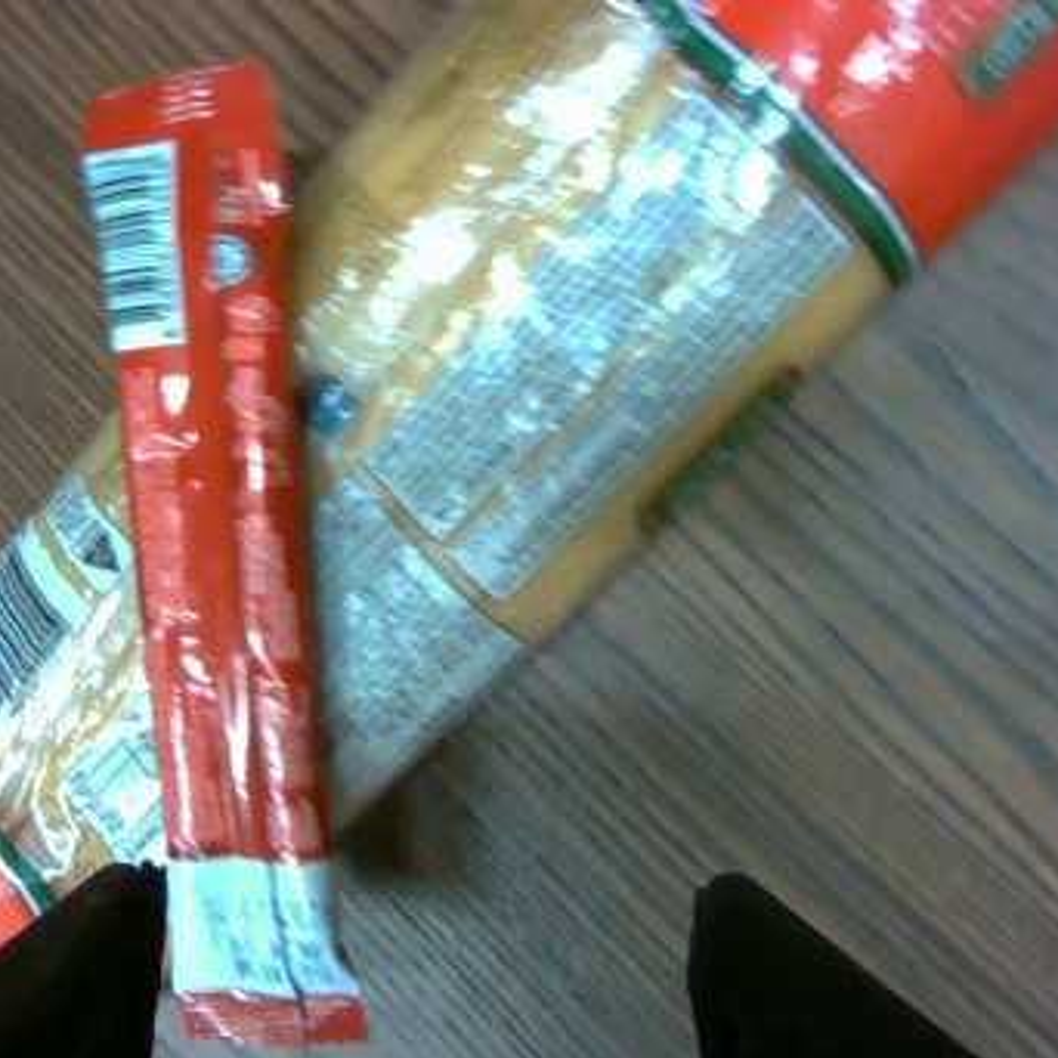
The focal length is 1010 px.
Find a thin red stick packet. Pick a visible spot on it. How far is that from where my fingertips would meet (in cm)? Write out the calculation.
Where the fingertips would meet: at (431, 921), depth ≈ 9.5 cm
Thin red stick packet: at (184, 156), depth ≈ 15.2 cm
Ahead = object depth − fingertip depth = 15.2 − 9.5 = 5.7 cm
Right of the fingertips ≈ -3.8 cm
Down from the fingertips ≈ -9.5 cm
Straight-line distance = √(ahead² + right² + down²) = √(5.7² + (-3.8)² + (-9.5)²) = 11.7 cm
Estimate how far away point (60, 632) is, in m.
0.179
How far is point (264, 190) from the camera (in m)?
0.151
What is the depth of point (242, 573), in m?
0.155
